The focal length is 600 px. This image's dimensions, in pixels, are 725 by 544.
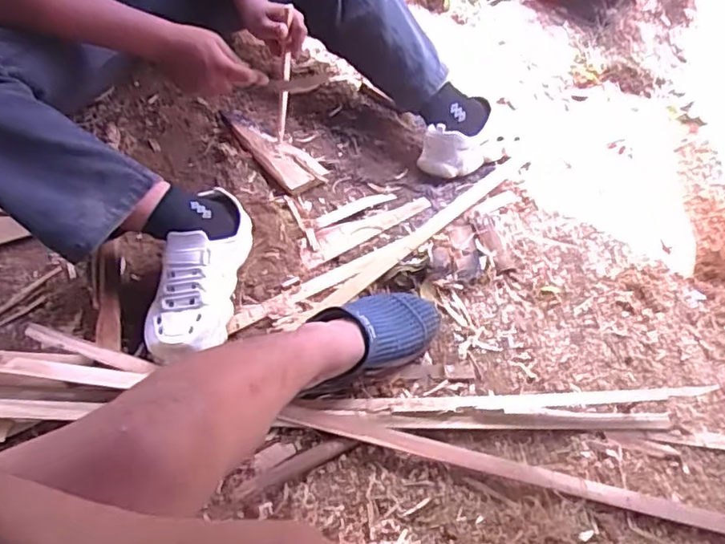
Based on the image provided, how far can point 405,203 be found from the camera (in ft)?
3.38

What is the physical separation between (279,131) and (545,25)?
128.5cm

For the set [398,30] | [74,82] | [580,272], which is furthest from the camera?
[398,30]

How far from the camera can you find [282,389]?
543 millimetres

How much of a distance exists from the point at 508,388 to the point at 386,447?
19.9cm

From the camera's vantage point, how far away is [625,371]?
0.87 metres

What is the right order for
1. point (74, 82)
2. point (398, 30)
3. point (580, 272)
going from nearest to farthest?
point (74, 82) < point (580, 272) < point (398, 30)

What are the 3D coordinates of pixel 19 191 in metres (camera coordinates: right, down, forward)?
(-0.388, -0.091, 0.681)

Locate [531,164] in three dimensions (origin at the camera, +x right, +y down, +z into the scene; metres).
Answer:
(0.327, -0.209, 1.170)

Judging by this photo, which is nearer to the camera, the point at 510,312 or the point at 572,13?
the point at 510,312

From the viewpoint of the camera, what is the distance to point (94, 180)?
29.31 inches

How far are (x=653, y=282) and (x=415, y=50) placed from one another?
1.833 feet

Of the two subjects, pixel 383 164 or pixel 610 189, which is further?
pixel 610 189

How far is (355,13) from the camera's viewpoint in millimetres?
1049

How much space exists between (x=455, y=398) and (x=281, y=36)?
584mm

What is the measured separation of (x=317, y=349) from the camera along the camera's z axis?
26.14 inches

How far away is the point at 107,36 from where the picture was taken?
829mm

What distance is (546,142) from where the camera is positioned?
1277mm

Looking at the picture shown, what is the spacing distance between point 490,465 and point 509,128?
67.2 centimetres

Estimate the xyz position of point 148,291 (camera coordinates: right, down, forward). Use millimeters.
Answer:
(-305, 28, 861)

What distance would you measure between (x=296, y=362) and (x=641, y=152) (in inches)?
45.48

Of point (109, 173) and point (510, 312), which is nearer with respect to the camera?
point (109, 173)

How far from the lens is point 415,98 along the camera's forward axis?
106.8 centimetres
